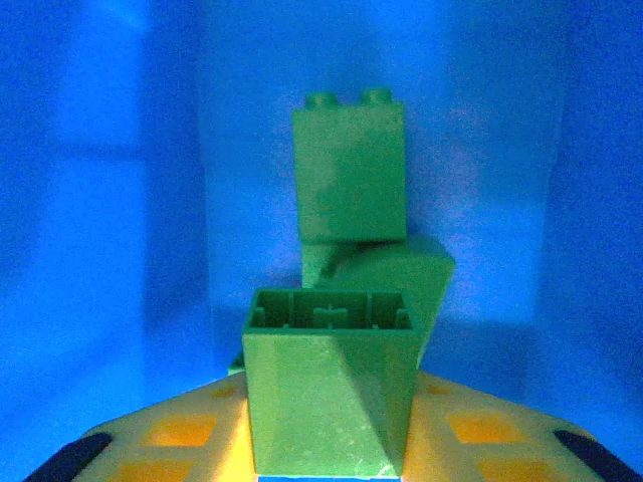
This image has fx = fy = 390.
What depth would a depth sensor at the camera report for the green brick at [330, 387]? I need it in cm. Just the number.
7.2

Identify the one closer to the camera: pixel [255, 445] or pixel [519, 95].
pixel [255, 445]

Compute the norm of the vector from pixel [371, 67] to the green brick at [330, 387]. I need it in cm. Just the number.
11.0

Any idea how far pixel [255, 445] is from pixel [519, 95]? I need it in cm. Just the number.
13.1

